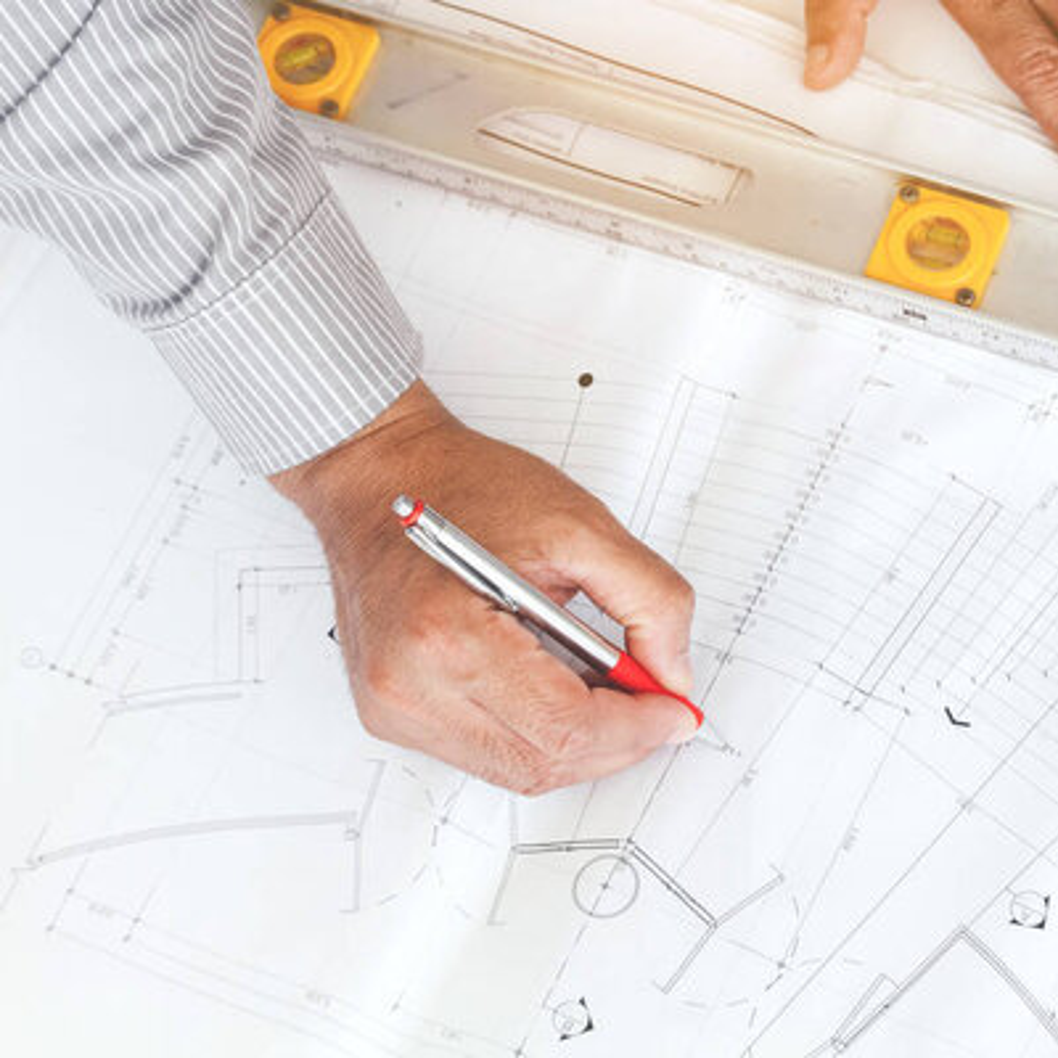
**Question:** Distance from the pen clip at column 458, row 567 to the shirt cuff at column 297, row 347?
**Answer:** ~10.5 cm.

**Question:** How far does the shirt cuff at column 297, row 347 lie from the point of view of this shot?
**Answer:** ~71.8 cm.

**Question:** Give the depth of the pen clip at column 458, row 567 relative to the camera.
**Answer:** ~67.3 cm.

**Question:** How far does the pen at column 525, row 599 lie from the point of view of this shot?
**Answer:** ~67.6 cm.

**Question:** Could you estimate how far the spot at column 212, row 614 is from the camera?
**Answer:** ~73.9 cm.

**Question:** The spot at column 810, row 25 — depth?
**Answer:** ~79.4 cm.

